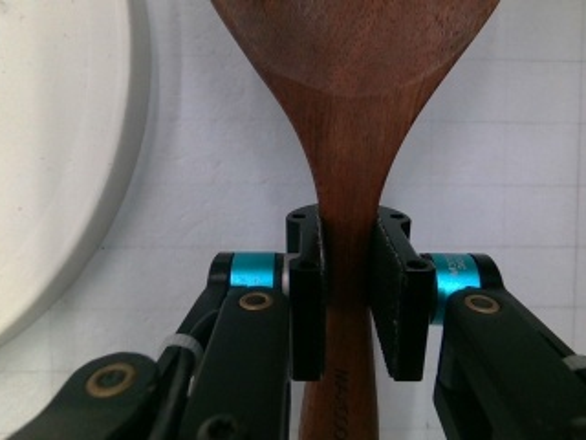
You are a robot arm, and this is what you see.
**Which is the more distant of the spoon @ (358, 101) and point (35, 72)?**
point (35, 72)

**Find the real distance, not the image one, between point (585, 164) and the spoon @ (358, 101). I need it in centimetres.**
9

**Point (570, 21) further away than point (433, 297)? True or false?**
true

**How far do you reckon point (253, 268) is from point (66, 230), in centimetres?**
7

**Nearer to camera: point (253, 268), or point (484, 109)?**
point (253, 268)

**Find the distance between point (66, 230) and the camera. I need it in centimetres.**
11

**What distance separates point (585, 164) from the camera, in centimetres?**
12

